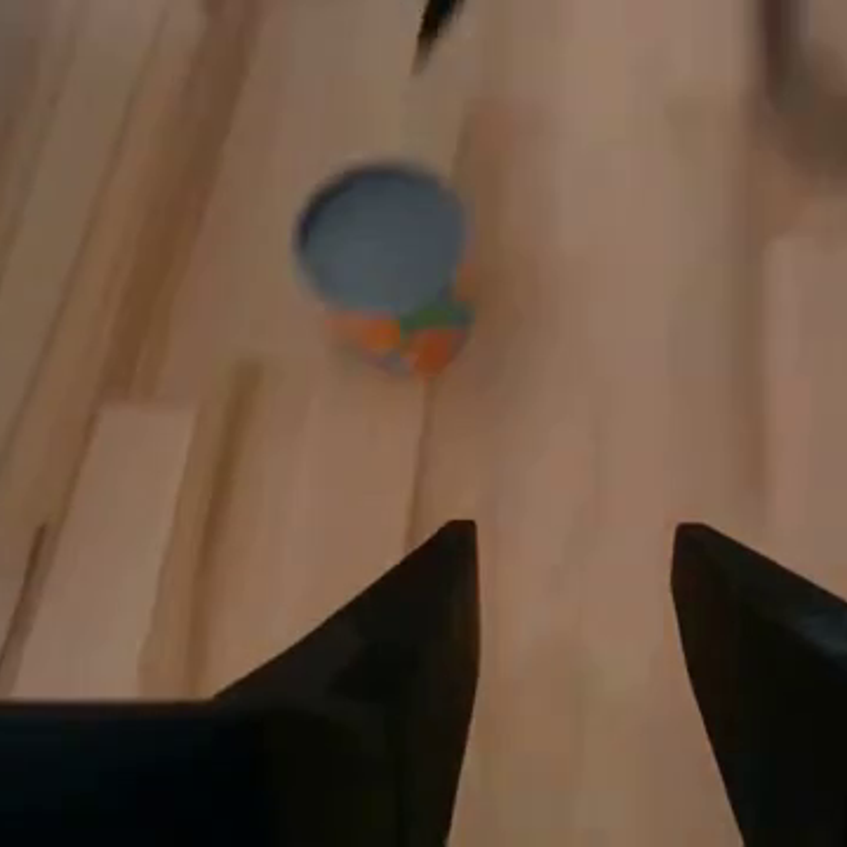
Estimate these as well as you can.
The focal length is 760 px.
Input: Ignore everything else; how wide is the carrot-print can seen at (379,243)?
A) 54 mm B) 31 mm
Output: A) 54 mm
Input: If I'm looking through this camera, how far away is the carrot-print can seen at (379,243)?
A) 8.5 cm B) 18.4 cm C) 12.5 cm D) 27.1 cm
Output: D) 27.1 cm
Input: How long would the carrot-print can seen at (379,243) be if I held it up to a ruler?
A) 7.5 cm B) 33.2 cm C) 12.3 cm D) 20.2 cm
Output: A) 7.5 cm
